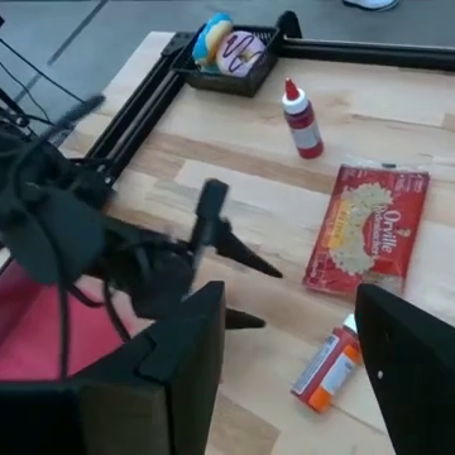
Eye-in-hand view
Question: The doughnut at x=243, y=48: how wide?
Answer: 5.7 centimetres

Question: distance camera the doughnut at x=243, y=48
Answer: 62.6 centimetres

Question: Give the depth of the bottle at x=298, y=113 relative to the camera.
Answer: 48.3 centimetres

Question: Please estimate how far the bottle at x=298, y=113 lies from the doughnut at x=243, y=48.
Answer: 21.2 centimetres

